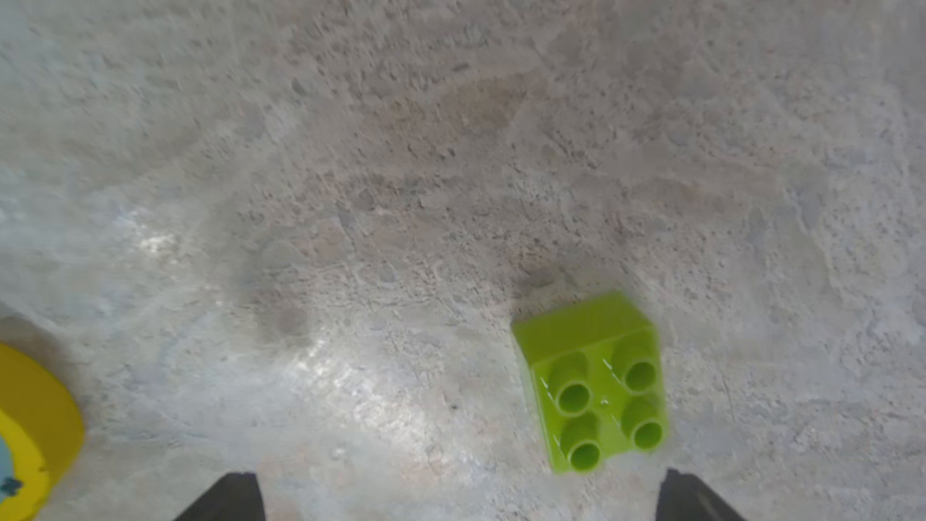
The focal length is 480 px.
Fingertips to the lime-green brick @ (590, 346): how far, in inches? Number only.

1.6

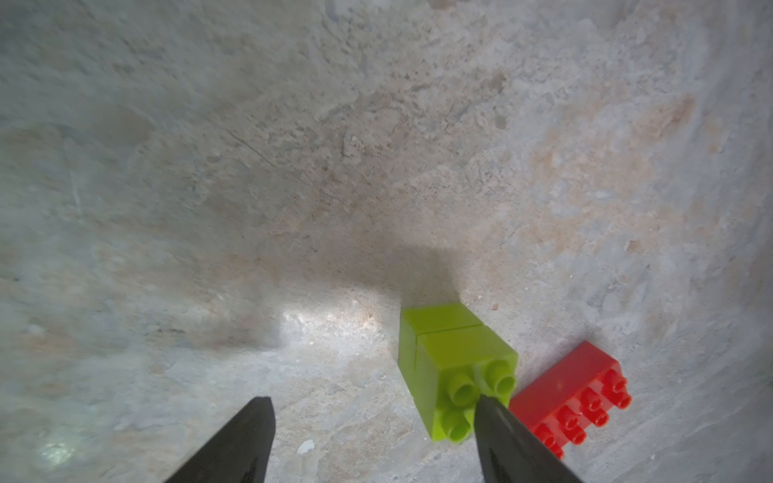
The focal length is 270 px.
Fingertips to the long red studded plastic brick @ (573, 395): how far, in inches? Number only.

4.7

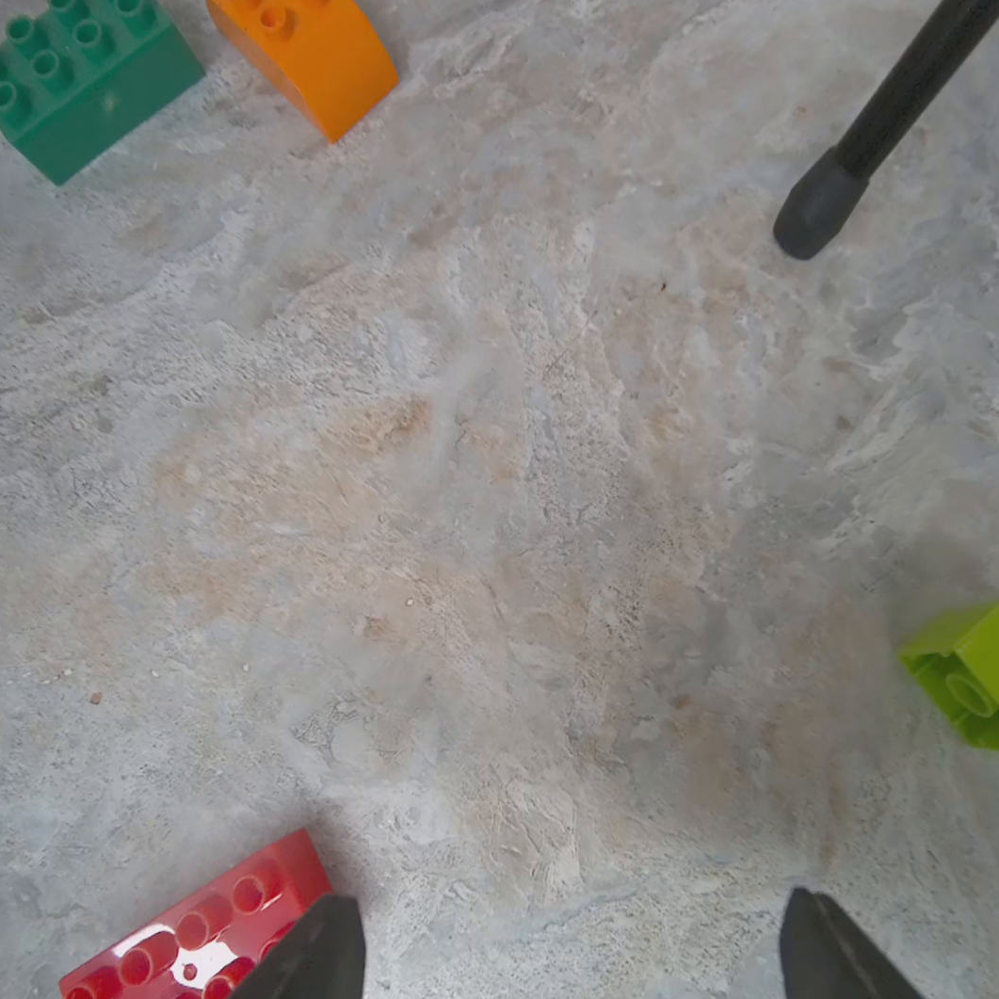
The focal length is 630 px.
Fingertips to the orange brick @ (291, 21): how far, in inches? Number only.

10.0

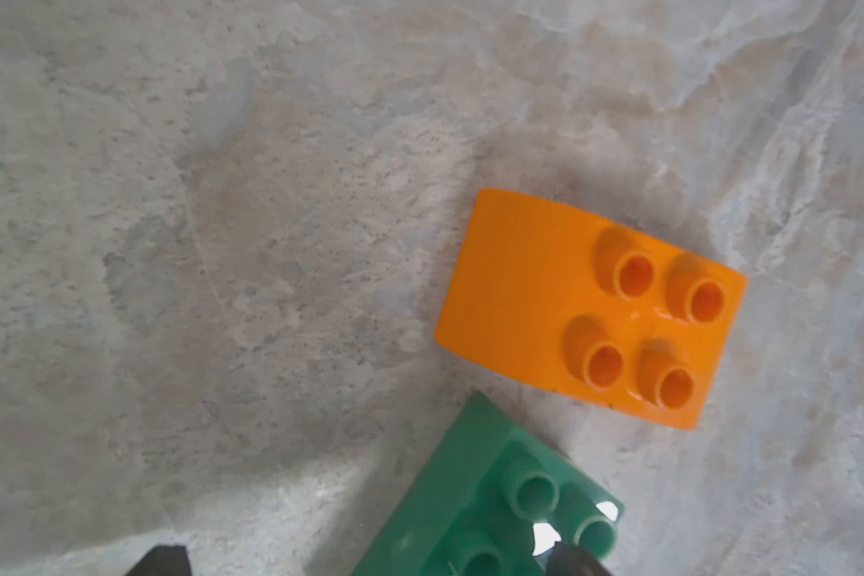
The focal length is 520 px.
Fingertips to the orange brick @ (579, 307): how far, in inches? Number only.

2.3

